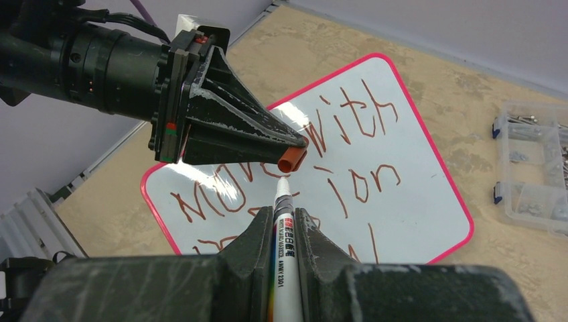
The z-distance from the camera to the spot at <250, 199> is 352 mm.
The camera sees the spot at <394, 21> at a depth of 618 mm.
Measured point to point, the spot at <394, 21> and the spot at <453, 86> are 196 mm apart.
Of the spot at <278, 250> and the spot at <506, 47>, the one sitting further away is the spot at <506, 47>.
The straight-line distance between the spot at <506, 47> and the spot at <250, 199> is 527 mm.
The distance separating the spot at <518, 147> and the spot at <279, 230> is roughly 493 mm.
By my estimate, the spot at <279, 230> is 117 mm from the camera.
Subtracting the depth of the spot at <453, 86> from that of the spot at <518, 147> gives -91 mm.
